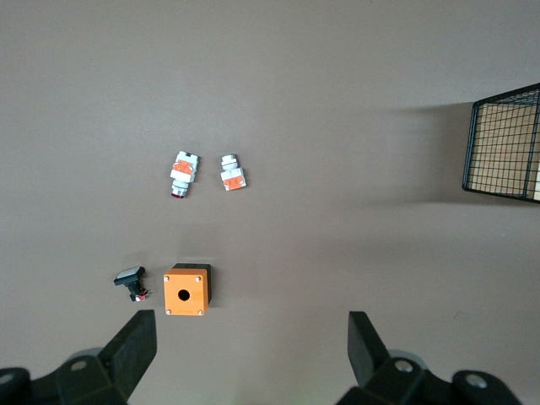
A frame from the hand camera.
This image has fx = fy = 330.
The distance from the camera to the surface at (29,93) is 24 inches.
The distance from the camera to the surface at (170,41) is 23 inches.
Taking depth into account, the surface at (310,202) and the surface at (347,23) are 13 inches apart.
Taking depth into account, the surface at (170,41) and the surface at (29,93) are 11 inches apart.
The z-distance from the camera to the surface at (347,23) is 22 inches.
